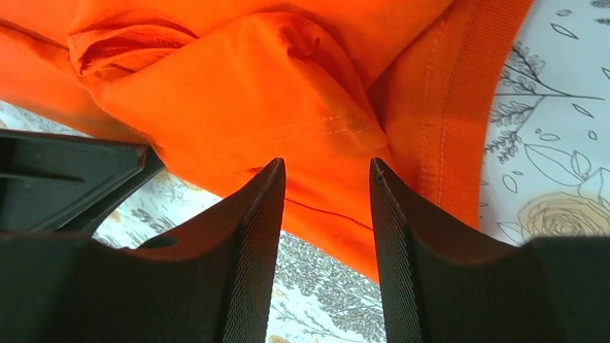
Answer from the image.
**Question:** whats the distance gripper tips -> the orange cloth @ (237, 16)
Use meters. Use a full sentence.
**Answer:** The separation between the fingertips and the orange cloth measures 0.081 meters.

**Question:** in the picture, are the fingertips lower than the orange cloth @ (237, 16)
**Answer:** Yes.

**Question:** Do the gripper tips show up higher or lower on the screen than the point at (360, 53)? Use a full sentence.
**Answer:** In the picture, the gripper tips appear lower than the point at (360, 53).

